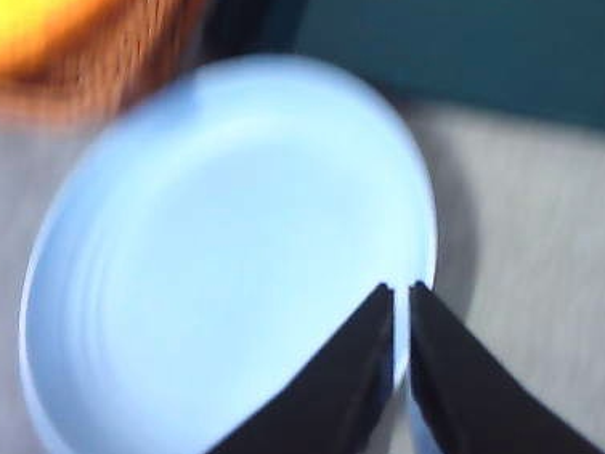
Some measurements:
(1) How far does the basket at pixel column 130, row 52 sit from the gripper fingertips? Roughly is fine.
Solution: 255 mm.
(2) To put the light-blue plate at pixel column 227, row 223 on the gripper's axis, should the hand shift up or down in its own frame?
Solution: Down.
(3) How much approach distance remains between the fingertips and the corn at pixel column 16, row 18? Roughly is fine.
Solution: 285 mm.
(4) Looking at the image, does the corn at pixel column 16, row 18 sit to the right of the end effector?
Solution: Nope.
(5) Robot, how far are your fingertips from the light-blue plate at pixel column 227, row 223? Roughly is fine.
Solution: 243 mm.
